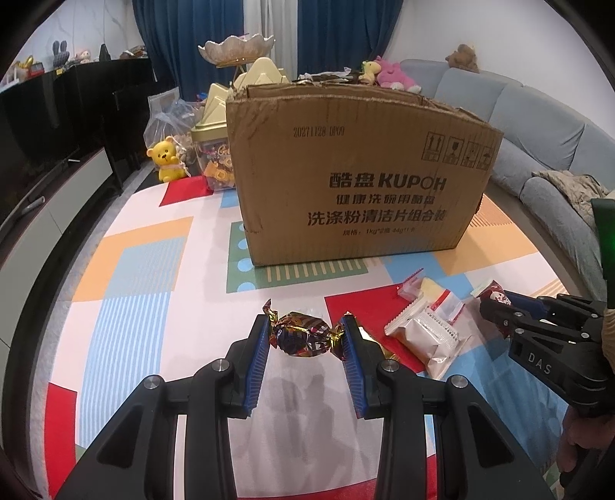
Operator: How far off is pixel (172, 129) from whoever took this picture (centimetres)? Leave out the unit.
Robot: 37
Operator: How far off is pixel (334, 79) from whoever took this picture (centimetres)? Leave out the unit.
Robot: 160
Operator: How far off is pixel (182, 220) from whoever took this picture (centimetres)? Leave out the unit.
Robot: 29
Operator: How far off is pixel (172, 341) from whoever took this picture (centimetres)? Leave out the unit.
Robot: 17
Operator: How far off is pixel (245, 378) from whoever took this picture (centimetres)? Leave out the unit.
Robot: 7
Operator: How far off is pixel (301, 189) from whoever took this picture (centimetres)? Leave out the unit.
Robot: 16
